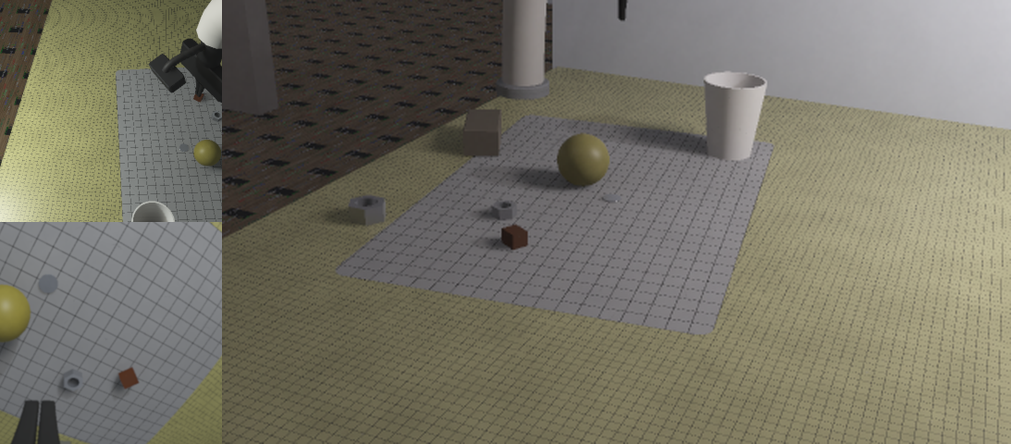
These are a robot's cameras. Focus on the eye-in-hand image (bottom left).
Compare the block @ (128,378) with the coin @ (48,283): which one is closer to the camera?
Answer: the coin
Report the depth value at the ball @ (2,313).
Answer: 10.1 inches
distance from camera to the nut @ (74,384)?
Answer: 14.8 inches
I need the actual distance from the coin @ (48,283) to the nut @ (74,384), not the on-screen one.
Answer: 5.9 inches
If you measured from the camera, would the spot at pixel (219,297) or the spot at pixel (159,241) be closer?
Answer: the spot at pixel (159,241)
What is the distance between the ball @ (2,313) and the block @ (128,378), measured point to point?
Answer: 7.7 inches
